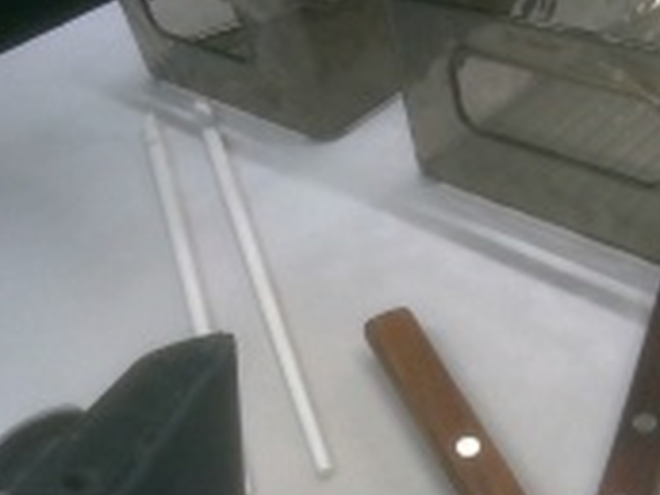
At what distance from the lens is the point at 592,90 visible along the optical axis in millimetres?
263

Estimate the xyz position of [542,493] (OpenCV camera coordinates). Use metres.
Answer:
(0.055, 0.063, 0.206)

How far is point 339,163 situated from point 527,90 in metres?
0.108

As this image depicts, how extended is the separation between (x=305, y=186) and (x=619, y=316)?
0.150m

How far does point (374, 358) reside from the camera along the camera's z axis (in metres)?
0.262

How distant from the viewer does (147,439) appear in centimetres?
7.4

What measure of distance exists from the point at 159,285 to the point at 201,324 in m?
0.035

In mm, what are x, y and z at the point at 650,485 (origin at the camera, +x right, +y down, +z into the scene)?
(77, 57, 189)

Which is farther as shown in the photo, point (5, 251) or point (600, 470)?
point (5, 251)

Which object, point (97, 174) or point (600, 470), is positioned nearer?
point (600, 470)

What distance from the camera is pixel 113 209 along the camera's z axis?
0.373 meters

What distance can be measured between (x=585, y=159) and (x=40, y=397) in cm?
19.7

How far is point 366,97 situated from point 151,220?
0.352ft

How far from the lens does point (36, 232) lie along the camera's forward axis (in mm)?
372

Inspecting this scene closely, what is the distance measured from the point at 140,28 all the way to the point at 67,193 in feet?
0.349

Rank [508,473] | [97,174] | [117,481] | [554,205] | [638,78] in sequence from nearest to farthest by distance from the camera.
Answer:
[117,481] < [508,473] < [638,78] < [554,205] < [97,174]

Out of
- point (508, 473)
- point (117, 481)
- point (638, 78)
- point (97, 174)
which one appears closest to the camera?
point (117, 481)

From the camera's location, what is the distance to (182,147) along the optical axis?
15.84 inches

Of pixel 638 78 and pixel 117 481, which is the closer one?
pixel 117 481

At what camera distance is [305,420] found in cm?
24.6

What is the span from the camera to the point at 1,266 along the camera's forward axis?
0.356 metres

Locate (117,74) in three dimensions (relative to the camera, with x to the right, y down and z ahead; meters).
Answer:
(-0.114, -0.093, 0.483)

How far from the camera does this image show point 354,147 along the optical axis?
36.6cm
